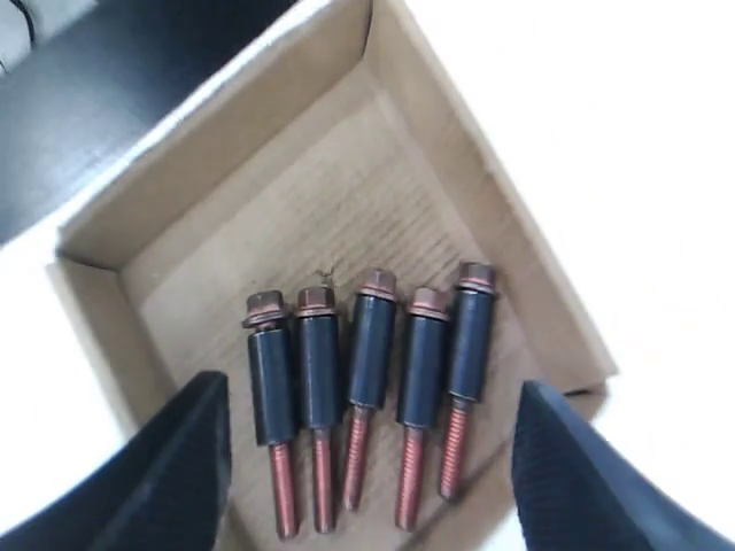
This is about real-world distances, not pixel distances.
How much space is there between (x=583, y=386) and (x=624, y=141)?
0.323 ft

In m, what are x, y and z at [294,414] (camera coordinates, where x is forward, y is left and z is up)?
(0.211, 0.027, -0.061)

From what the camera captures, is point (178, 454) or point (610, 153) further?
point (610, 153)

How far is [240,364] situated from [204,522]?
12.1cm

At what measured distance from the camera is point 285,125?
0.761 ft

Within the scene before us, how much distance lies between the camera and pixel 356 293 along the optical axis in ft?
0.72

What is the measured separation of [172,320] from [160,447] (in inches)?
5.61

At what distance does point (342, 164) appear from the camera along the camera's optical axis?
0.761 feet

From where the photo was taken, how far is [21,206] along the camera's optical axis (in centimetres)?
21.6

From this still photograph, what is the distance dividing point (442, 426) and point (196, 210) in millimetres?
128

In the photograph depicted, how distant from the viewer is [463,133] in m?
0.21

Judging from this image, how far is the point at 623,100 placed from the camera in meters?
0.23

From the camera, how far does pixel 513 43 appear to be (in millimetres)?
233

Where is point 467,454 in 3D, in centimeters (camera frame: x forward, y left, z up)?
(21.6, -3.8, -7.7)

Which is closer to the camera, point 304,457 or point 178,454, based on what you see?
point 178,454

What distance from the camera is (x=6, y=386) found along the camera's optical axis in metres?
0.20

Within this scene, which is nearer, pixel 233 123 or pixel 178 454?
pixel 178 454

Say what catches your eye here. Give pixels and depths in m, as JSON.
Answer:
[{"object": "cardboard box", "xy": [218, 172], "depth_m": 0.224}]
